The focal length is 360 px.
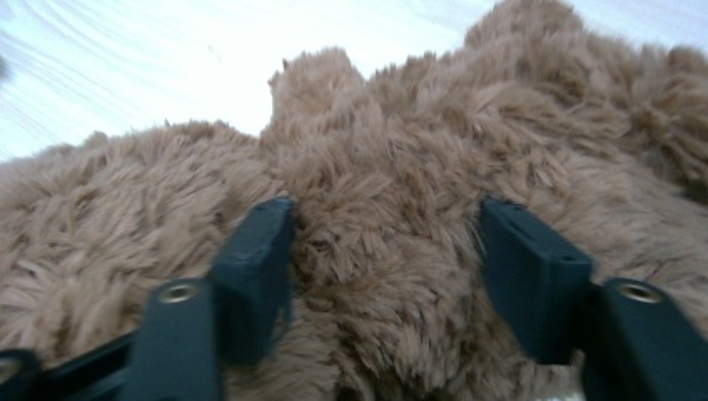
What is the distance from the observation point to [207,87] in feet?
0.81

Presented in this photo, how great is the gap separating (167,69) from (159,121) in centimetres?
4.6

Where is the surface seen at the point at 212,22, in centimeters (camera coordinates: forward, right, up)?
(27.6, -10.7, 13.6)

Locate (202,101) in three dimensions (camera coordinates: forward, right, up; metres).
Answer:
(0.242, -0.101, 0.066)

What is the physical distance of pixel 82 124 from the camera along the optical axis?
237mm

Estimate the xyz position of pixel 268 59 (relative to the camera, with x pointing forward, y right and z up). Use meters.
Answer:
(0.258, -0.061, 0.100)

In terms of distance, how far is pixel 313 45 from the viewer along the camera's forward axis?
0.862ft

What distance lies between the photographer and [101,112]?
9.47 inches

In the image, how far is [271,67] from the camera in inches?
10.02

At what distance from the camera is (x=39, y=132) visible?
235 millimetres

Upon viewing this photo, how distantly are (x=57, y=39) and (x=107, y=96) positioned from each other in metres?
0.08

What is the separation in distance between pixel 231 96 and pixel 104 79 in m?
0.09

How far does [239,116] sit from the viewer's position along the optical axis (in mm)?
237

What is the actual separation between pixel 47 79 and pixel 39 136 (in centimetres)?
5.0

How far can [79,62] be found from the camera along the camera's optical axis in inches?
10.27

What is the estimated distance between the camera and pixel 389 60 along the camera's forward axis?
0.837 feet

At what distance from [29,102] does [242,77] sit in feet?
0.48
